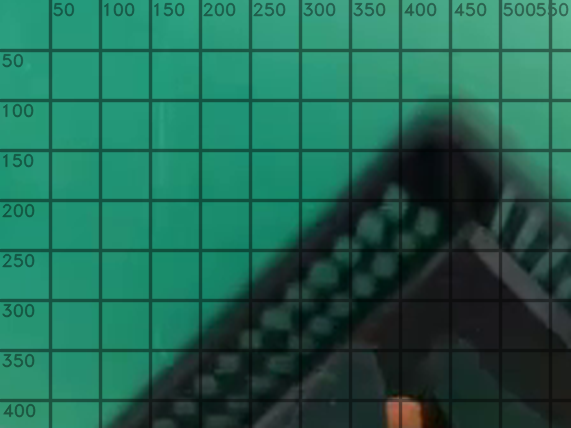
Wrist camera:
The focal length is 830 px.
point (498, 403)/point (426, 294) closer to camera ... point (498, 403)
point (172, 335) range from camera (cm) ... 22.4
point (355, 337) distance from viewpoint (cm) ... 20.6
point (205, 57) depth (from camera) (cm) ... 22.9
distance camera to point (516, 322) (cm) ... 19.4
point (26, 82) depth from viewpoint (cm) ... 24.8
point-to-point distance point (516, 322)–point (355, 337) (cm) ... 4.0
